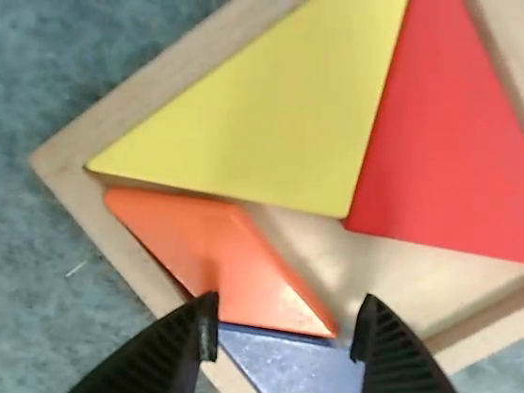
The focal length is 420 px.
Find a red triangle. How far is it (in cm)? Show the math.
Pixel: (450, 141)
Edge pixels: (438, 246), (477, 35)
Apparent span = √((477 - 438)² + (246 - 35)²) = 215 px
Real span ≈ 5.2 cm
Distance from the camera = focal length · real span / apparent span = 420 · 5.2 / 215 = 10.2 cm
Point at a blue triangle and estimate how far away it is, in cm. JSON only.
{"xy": [295, 372], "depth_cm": 12.8}
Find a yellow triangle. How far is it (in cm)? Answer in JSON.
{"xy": [288, 113], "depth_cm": 10.3}
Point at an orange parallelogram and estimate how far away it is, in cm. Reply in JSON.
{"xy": [224, 253], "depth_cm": 11.6}
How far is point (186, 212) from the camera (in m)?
0.11
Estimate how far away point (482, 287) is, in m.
0.13
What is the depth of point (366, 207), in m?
0.11
